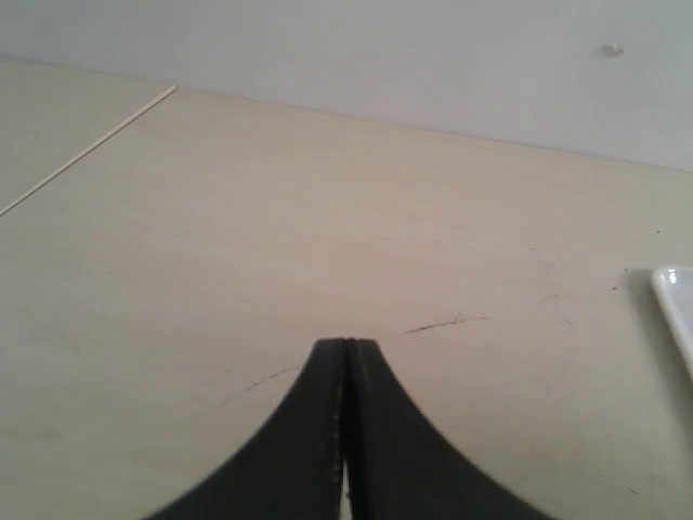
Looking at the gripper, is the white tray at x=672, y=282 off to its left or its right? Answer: Right, as far as I can tell.
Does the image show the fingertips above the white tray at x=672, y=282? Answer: No.
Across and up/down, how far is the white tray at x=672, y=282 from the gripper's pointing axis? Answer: The gripper should go 270 mm to the right and 120 mm down.
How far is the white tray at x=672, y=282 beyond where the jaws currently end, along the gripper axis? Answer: Estimated 303 mm.
